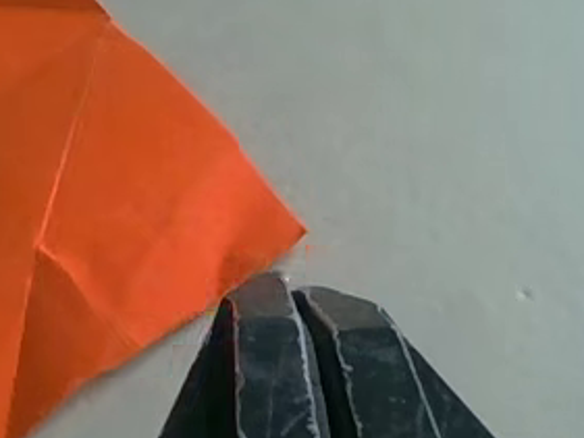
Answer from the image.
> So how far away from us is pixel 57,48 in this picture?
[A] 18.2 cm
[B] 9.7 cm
[A] 18.2 cm
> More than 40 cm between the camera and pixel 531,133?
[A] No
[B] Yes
[A] No
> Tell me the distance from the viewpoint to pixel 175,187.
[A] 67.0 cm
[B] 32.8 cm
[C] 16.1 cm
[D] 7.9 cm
[C] 16.1 cm
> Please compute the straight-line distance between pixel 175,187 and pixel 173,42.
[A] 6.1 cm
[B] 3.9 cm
[B] 3.9 cm
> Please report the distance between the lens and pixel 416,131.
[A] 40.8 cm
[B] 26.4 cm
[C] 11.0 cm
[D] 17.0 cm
[D] 17.0 cm
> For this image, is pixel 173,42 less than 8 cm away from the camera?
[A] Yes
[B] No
[B] No
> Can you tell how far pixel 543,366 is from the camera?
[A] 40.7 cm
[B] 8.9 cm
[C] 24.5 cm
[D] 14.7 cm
[D] 14.7 cm
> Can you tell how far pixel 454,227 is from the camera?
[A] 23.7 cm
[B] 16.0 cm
[B] 16.0 cm
